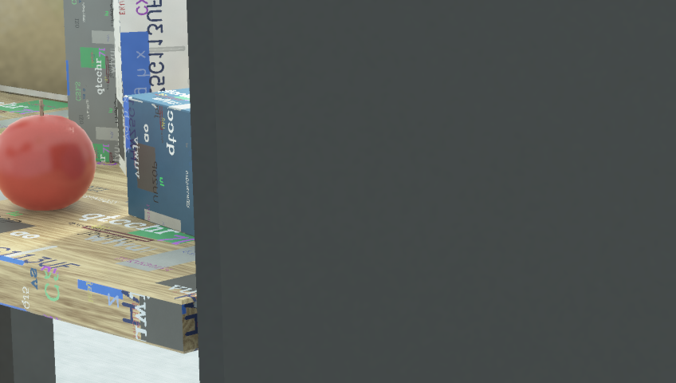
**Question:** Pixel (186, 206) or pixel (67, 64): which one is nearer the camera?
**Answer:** pixel (186, 206)

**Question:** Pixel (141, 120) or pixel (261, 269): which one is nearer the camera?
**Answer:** pixel (261, 269)

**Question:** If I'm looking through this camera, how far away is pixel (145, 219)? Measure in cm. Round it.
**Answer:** 146

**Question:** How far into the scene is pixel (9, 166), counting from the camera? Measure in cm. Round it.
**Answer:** 147

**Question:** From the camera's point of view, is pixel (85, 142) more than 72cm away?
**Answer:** Yes.

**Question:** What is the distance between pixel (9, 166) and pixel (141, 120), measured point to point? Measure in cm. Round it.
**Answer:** 9

